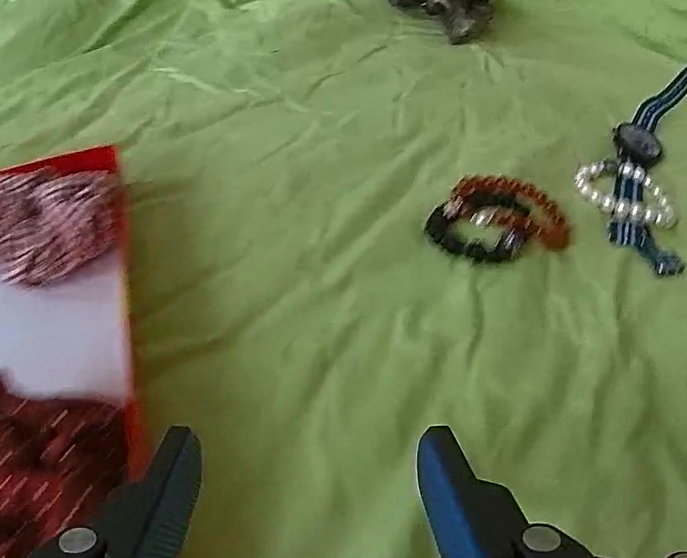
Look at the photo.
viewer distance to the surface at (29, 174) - 24.6 cm
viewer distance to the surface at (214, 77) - 37.3 cm
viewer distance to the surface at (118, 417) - 16.8 cm
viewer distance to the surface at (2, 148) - 32.1 cm
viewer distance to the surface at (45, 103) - 36.2 cm
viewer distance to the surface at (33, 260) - 22.0 cm
